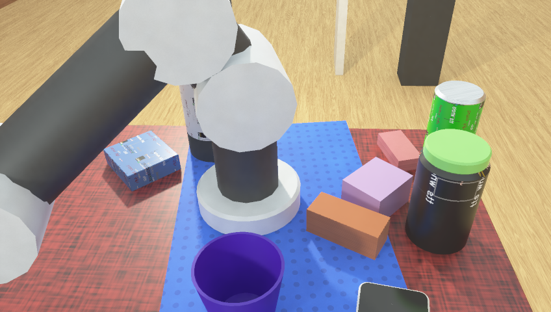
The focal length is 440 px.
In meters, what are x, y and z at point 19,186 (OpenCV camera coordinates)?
(-0.225, 0.027, 0.384)

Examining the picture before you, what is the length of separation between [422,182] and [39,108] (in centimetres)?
38.8

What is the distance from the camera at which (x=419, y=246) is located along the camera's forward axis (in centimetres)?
52.1

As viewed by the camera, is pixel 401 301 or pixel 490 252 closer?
pixel 401 301

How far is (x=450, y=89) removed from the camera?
0.598 meters

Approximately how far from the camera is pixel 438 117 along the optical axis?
0.601 metres

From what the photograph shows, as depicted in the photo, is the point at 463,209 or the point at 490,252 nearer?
the point at 463,209

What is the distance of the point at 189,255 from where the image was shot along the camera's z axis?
0.529m

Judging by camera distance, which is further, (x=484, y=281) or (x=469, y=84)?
(x=469, y=84)

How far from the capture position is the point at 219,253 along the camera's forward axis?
1.463ft

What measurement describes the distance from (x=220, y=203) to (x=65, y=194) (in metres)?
0.247

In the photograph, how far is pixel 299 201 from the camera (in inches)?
22.87

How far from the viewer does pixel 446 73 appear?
2415 mm

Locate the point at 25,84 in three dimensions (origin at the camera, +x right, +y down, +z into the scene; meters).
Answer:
(-1.404, -0.399, 2.454)

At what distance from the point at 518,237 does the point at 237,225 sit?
48.49 inches

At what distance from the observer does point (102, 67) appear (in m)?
0.392

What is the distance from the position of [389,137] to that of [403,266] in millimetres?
241
